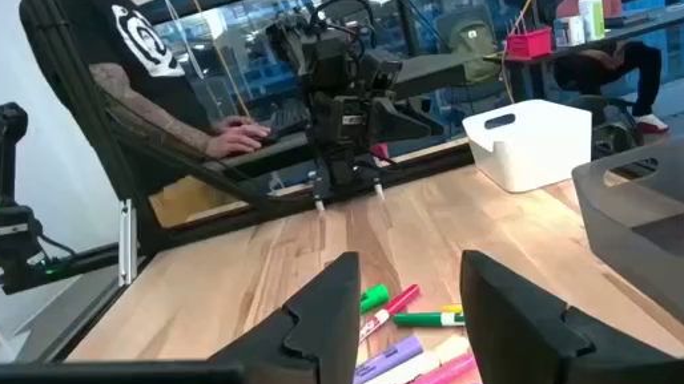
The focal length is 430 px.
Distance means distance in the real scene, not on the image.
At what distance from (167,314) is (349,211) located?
0.999ft

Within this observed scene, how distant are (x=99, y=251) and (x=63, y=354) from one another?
0.290 meters

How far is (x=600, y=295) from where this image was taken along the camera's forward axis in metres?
0.348

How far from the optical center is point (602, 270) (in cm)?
37.7

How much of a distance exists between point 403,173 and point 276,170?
0.446m

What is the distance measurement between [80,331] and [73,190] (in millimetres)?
2332

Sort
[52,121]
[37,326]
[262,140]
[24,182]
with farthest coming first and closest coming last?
[52,121]
[24,182]
[262,140]
[37,326]

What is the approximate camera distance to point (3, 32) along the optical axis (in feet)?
7.824

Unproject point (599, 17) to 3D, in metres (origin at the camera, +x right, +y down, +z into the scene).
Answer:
(1.303, -0.883, 2.083)

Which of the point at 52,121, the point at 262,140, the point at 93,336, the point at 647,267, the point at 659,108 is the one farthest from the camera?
the point at 659,108

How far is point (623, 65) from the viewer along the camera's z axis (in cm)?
235.4

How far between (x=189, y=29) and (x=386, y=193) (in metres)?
3.023

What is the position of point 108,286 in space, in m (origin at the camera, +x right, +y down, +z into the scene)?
(-0.362, 0.147, 0.698)

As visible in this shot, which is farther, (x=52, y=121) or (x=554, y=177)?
(x=52, y=121)

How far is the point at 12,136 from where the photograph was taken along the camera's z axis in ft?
2.588

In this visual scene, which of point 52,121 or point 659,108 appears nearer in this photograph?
point 52,121

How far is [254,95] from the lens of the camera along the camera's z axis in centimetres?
338.1

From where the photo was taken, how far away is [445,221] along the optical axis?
57.3 cm

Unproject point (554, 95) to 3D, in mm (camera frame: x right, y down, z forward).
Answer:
(1304, -596, 2554)

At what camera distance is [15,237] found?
0.715 m

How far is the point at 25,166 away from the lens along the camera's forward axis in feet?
7.741

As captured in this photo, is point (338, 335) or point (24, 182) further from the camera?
point (24, 182)

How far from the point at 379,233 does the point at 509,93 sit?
231.6 cm
